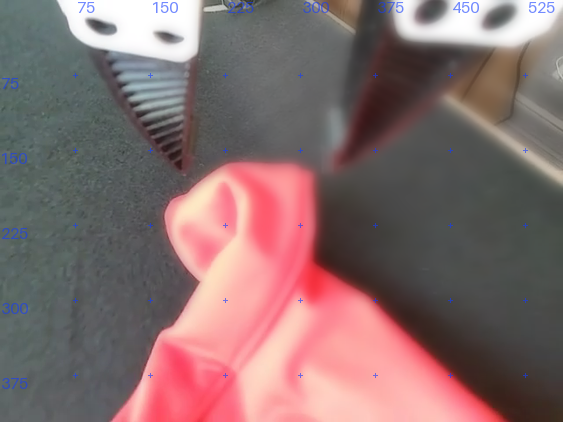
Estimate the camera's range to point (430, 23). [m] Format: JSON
{"estimate_m": 0.071}
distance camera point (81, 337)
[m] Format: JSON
{"estimate_m": 0.160}
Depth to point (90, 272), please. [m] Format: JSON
{"estimate_m": 0.171}
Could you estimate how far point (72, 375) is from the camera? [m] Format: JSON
{"estimate_m": 0.154}
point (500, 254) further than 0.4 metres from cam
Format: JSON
{"estimate": false}
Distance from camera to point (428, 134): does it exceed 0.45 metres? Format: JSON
{"estimate": false}
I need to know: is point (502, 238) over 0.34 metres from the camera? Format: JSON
{"estimate": false}
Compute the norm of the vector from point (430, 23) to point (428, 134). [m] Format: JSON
{"estimate_m": 0.165}
